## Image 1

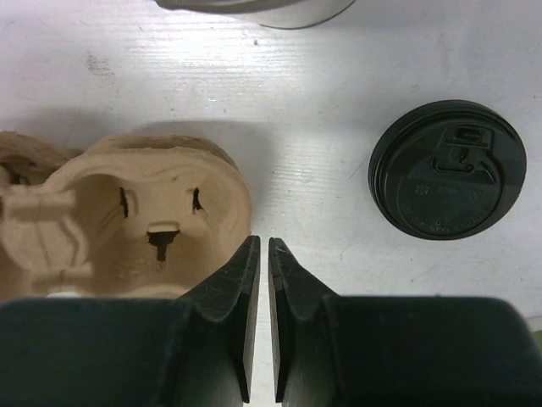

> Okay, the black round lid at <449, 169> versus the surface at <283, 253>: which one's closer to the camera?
the surface at <283, 253>
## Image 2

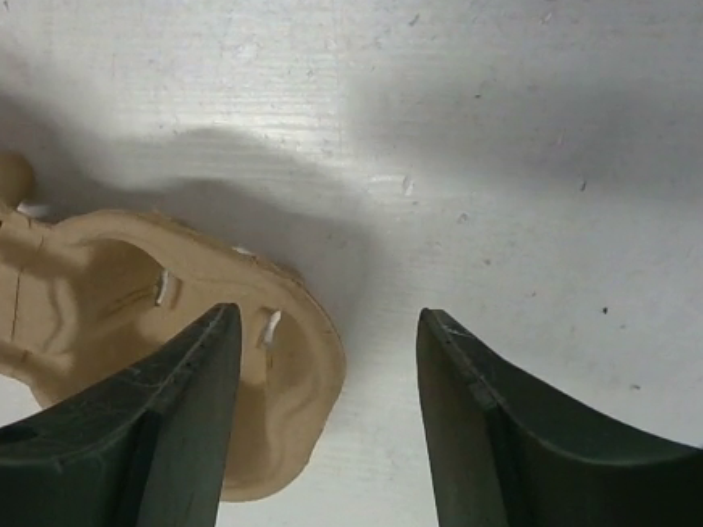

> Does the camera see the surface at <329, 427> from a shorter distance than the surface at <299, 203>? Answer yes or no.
no
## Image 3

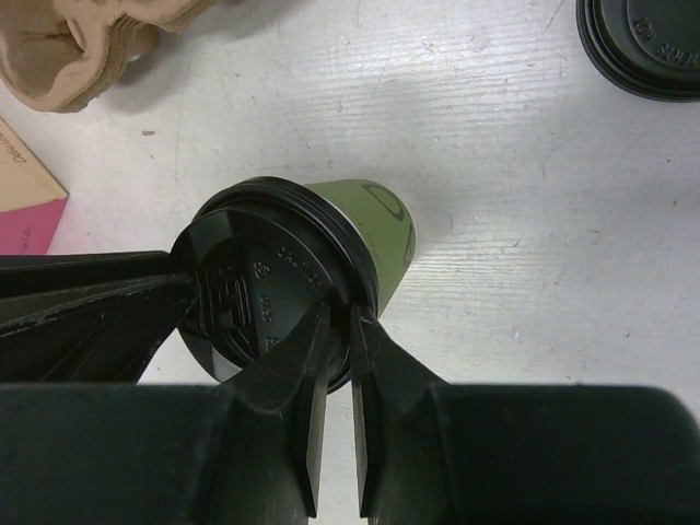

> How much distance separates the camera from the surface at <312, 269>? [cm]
14.2 centimetres
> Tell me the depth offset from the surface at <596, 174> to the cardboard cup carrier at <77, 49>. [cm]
8.3 centimetres
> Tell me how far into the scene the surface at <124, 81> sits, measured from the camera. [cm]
30.3 centimetres
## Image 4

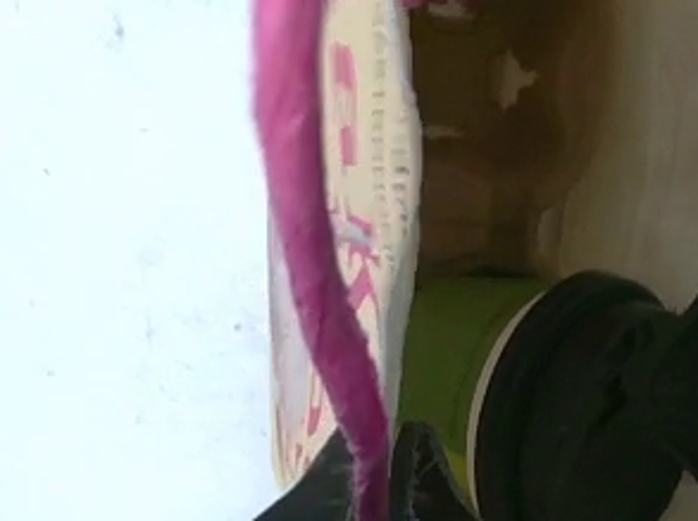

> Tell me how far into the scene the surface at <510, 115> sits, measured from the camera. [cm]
35.8 centimetres
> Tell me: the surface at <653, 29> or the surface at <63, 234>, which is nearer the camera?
the surface at <653, 29>
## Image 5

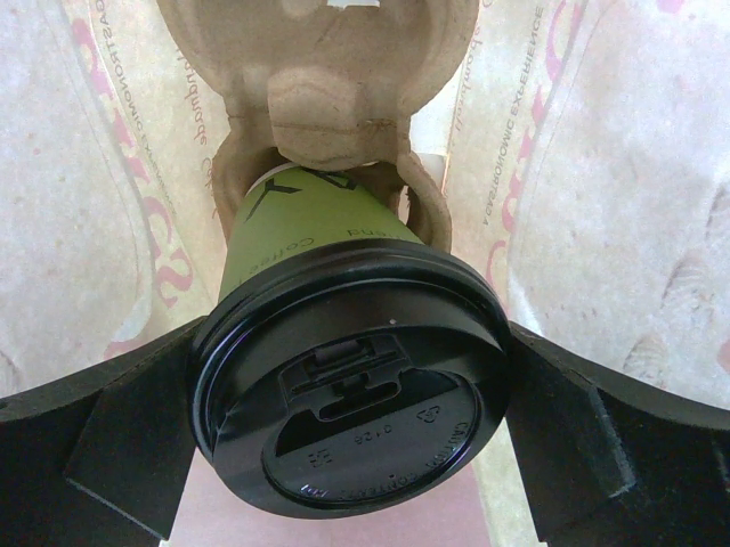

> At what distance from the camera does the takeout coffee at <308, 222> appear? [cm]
12.9 centimetres
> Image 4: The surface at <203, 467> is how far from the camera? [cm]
45.2 centimetres
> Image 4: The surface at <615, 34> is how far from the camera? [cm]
35.6 centimetres
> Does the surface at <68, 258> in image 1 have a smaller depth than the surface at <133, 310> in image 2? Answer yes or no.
yes
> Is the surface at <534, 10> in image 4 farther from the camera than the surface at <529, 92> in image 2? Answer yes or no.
yes
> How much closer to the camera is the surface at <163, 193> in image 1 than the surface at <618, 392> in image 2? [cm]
3.3 centimetres
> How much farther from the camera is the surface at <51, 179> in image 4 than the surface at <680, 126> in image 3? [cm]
28.3 centimetres
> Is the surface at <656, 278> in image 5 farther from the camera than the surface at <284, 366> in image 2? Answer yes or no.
yes
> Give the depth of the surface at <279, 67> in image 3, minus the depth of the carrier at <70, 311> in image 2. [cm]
4.8 centimetres
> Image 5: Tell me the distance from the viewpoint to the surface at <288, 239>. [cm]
12.4 centimetres
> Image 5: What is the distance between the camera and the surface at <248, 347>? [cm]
9.9 centimetres
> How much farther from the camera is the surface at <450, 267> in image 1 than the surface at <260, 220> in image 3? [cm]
10.4 centimetres
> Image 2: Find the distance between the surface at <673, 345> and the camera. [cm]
21.6 centimetres
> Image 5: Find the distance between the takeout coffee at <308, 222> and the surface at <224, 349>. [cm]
4.5 centimetres
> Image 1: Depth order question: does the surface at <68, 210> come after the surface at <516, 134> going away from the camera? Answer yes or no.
no
